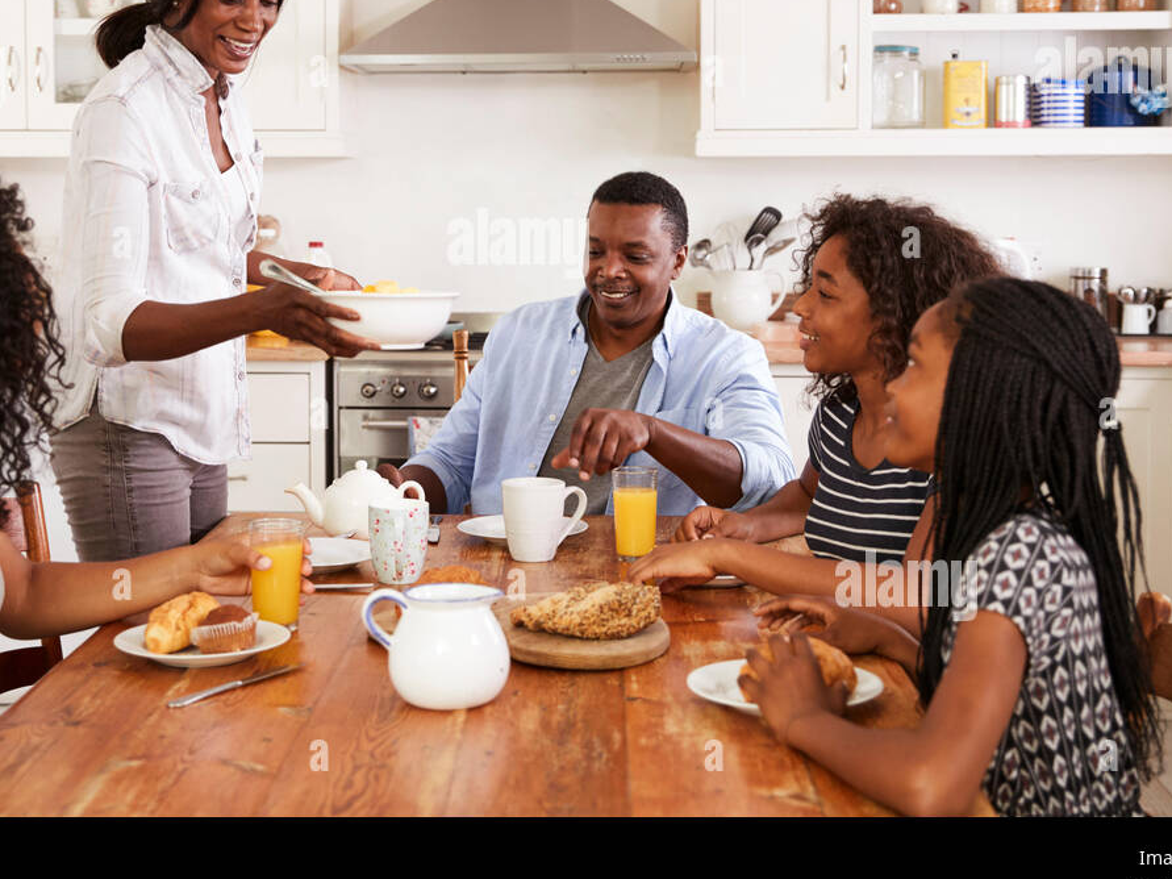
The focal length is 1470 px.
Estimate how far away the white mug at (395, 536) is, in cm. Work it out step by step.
Opposite edges: (400, 497), (401, 587)
True span ~ 10.4 cm
Span in pixels = sqrt((401 - 400)**2 + (587 - 497)**2) = 90 px
Distance from the camera = focal length * true span / span in pixels = 1470 * 10.4 / 90 = 169.9 cm
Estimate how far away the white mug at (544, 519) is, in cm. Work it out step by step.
Opposite edges: (543, 477), (543, 562)
True span ~ 10.6 cm
Span in pixels = 562 - 477 = 85 px
Distance from the camera = focal length * true span / span in pixels = 1470 * 10.6 / 85 = 183.3 cm
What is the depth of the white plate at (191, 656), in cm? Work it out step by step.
Opposite edges: (113, 642), (291, 635)
True span ~ 17.6 cm
Span in pixels = sqrt((291 - 113)**2 + (642 - 635)**2) = 178 px
Distance from the camera = focal length * true span / span in pixels = 1470 * 17.6 / 178 = 145.3 cm
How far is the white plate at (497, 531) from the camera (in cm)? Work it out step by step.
Opposite edges: (457, 528), (587, 528)
True span ~ 18.0 cm
Span in pixels = 587 - 457 = 130 px
Distance from the camera = focal length * true span / span in pixels = 1470 * 18.0 / 130 = 203.5 cm
